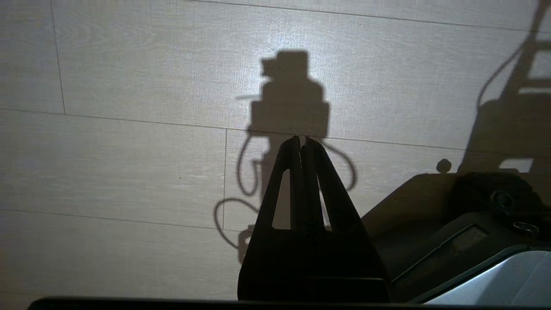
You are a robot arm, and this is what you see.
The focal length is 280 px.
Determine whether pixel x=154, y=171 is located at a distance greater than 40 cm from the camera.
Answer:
Yes
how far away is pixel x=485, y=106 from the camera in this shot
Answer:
Approximately 46.3 cm
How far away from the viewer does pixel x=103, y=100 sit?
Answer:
Approximately 47.9 cm
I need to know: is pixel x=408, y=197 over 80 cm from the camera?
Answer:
No
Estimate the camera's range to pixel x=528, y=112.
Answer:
Approximately 46.3 cm
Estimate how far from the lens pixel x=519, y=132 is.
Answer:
Approximately 47.3 cm
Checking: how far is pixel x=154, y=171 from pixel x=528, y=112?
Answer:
Approximately 65.6 cm
